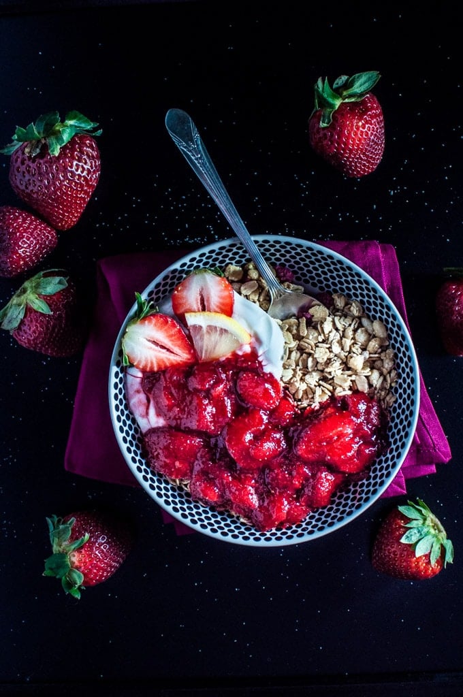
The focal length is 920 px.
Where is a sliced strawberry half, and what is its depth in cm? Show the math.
Position in the image: (154, 341)
Edges: (131, 321), (186, 365)
Size in pixels = √((186 − 131)² + (365 − 321)²) = 70 px
True size ≈ 3.4 cm
Depth = focal length × true size / size in pixels = 920 × 3.4 / 70 = 44.7 cm
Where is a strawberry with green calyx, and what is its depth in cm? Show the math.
Position in the image: (348, 123)
Edges: (344, 76), (352, 176)
Size in pixels = √((352 − 344)² + (176 − 76)²) = 100 px
True size ≈ 5.0 cm
Depth = focal length × true size / size in pixels = 920 × 5.0 / 100 = 46.0 cm
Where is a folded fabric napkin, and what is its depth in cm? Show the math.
Position in the image: (106, 329)
Edges: (81, 369), (421, 377)
Size in pixels = √((421 − 81)² + (377 − 369)²) = 340 px
True size ≈ 17.8 cm
Depth = focal length × true size / size in pixels = 920 × 17.8 / 340 = 48.2 cm
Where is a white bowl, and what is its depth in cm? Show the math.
Position in the image: (318, 279)
Edges: (211, 536), (341, 256)
Size in pixels = √((341 − 211)² + (536 − 256)²) = 309 px
True size ≈ 15.3 cm
Depth = focal length × true size / size in pixels = 920 × 15.3 / 309 = 45.6 cm
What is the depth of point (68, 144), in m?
0.459
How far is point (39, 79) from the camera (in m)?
0.483
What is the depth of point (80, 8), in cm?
47.8
